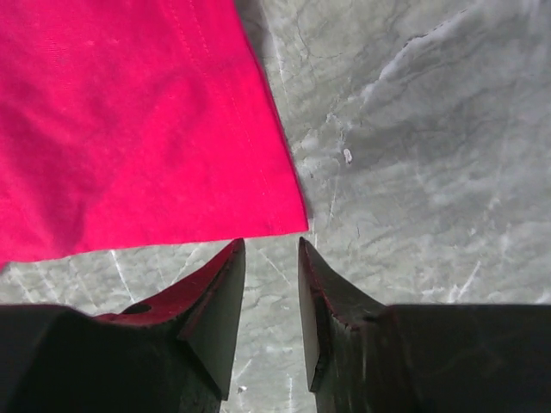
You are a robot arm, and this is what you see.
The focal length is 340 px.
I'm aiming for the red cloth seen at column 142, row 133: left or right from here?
left

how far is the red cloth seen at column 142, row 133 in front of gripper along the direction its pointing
53 mm

